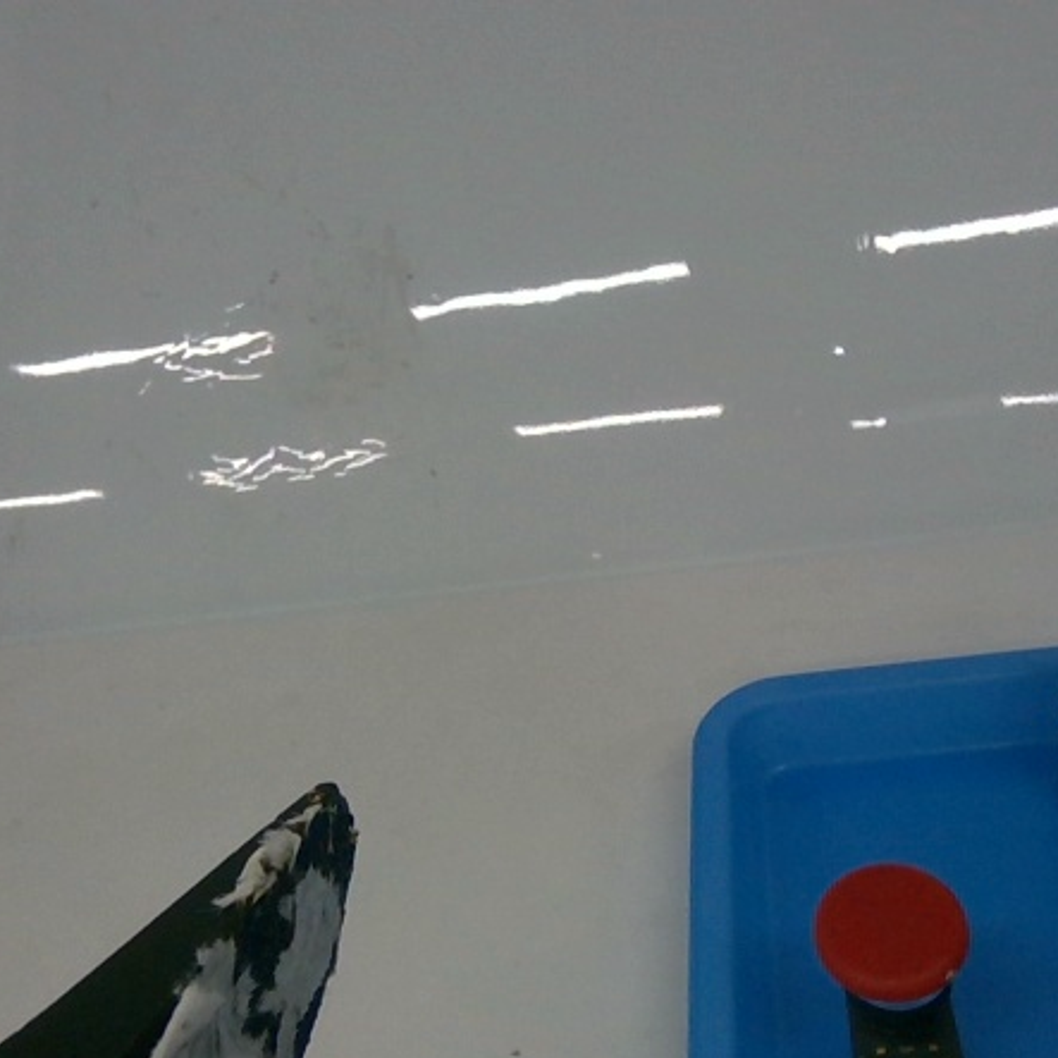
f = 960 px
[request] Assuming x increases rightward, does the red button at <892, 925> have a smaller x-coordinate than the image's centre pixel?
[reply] No.
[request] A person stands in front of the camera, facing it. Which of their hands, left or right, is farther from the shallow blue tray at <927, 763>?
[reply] Right.
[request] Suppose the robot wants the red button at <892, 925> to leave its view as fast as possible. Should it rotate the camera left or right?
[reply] Left.
